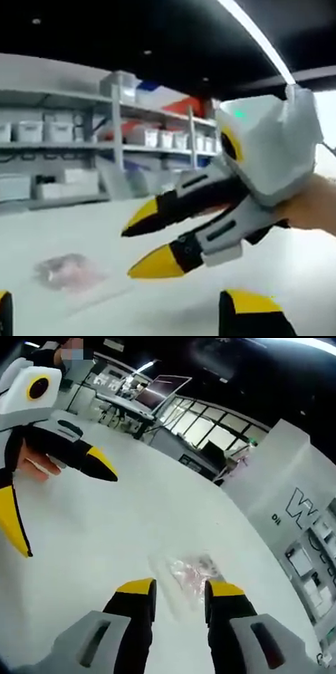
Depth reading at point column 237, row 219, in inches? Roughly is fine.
7 in
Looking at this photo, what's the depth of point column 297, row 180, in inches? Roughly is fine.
6 in
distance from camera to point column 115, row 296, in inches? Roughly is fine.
10 in
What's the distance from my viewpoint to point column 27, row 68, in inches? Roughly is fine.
104 in
